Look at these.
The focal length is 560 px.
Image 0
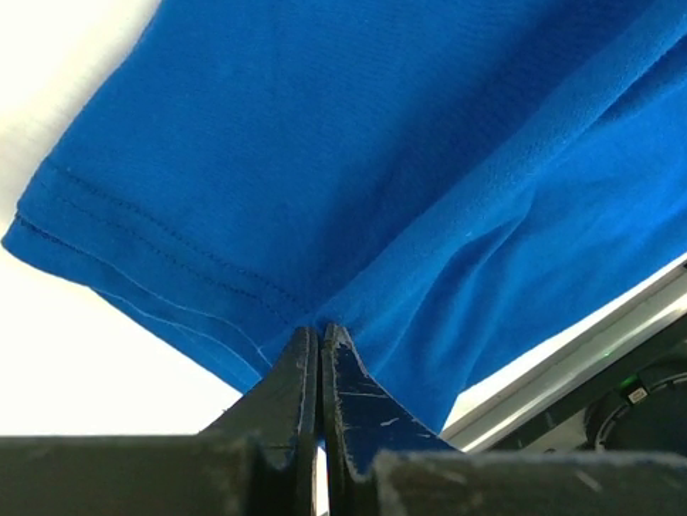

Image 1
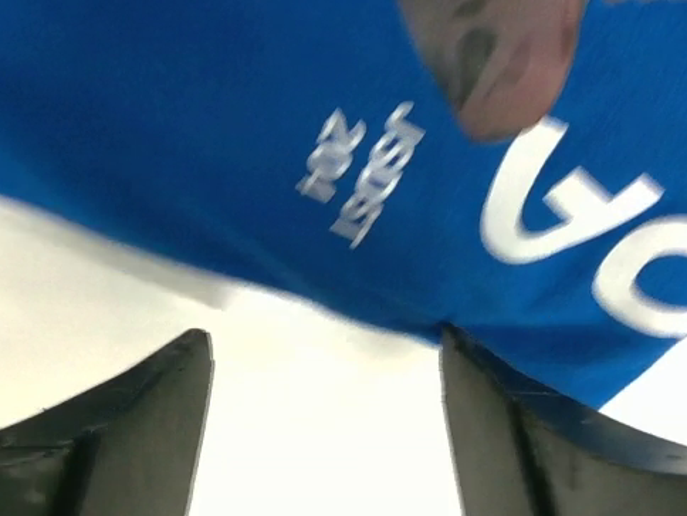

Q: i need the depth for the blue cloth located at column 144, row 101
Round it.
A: ~0.11 metres.
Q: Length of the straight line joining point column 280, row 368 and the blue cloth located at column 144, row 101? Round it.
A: ~0.09 metres.
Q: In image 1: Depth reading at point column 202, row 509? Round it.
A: ~0.20 metres.
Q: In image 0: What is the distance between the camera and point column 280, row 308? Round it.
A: ~0.19 metres.
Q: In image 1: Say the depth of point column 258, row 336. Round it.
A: ~0.17 metres.
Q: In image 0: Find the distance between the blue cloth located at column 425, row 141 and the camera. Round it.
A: ~0.17 metres.
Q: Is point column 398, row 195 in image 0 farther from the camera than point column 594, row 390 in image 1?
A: Yes.
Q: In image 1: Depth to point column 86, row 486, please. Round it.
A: ~0.08 metres.
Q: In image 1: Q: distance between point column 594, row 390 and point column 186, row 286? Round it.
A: ~0.12 metres.
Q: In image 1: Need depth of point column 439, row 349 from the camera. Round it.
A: ~0.17 metres.
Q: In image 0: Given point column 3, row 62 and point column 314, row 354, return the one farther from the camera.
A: Point column 3, row 62.
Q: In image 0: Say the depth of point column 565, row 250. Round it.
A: ~0.21 metres.
